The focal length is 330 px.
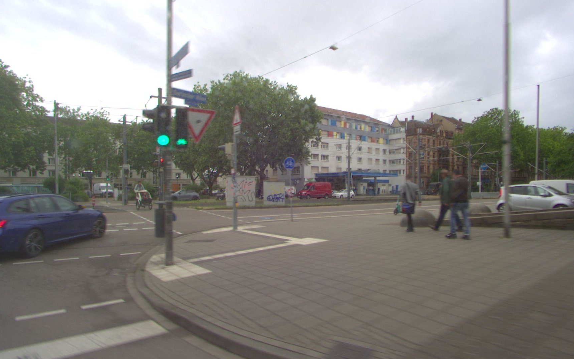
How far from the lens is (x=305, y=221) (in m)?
15.7

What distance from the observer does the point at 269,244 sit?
8984mm

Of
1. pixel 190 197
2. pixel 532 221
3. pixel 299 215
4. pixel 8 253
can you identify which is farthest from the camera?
pixel 190 197

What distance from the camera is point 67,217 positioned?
347 inches

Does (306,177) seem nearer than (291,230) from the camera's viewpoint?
No

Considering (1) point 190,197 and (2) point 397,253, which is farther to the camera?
(1) point 190,197

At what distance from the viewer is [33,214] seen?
7.63 m

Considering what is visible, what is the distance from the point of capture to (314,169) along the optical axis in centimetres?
7800

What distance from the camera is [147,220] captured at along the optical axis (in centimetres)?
1550

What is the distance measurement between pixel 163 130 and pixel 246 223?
868 centimetres

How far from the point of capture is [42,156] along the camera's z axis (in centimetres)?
6593

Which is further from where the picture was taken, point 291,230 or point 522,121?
point 522,121

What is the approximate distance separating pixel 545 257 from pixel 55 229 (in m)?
11.0

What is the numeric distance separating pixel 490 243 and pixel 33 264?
10.2m

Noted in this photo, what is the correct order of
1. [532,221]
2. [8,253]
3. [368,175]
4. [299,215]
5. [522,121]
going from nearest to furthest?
[8,253], [532,221], [299,215], [368,175], [522,121]

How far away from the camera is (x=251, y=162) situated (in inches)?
2376

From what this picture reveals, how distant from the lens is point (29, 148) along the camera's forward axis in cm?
6015

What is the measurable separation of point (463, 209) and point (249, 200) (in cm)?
1648

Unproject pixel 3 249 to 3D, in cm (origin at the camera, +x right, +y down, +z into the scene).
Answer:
(-601, 142, 677)

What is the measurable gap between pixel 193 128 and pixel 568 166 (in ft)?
156

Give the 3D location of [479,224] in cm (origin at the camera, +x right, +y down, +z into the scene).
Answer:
(620, 141, 1077)

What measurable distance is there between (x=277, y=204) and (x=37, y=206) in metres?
17.2

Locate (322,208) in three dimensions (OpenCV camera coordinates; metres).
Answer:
(2.60, 2.07, 23.94)
